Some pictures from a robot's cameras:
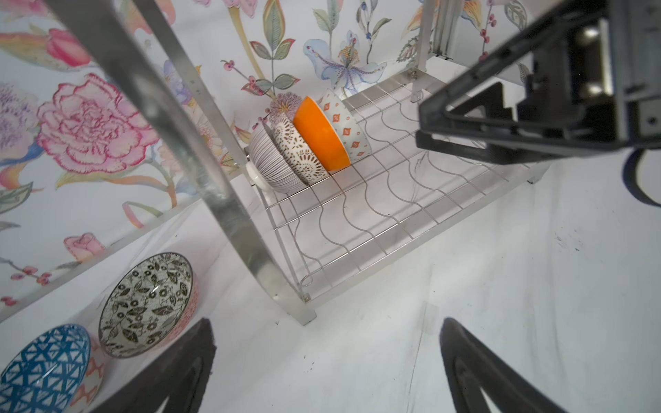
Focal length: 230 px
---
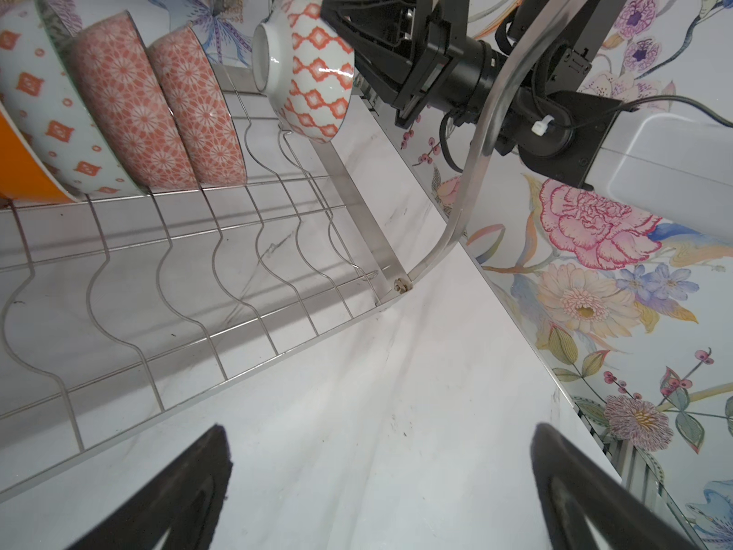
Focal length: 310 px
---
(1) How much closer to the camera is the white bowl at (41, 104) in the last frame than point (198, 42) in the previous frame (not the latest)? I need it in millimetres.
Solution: 199 mm
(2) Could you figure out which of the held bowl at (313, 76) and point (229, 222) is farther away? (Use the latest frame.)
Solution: Point (229, 222)
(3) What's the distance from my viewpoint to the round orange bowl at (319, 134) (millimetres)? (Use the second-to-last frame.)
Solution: 313 mm
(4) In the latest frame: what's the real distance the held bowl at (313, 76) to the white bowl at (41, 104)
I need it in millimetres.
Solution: 160 mm
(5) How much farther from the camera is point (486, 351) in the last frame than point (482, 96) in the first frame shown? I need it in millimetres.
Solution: 216 mm
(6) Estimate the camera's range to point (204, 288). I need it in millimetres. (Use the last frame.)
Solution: 286 mm
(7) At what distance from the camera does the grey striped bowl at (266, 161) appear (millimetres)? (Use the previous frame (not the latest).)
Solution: 305 mm
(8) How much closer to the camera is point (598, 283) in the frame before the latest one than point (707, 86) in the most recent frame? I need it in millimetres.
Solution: 48 mm
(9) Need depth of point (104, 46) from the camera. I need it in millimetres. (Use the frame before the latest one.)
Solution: 105 mm
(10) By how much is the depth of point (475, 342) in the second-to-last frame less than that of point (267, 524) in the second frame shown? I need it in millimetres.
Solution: 159 mm
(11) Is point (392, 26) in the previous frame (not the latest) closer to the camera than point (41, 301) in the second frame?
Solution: No
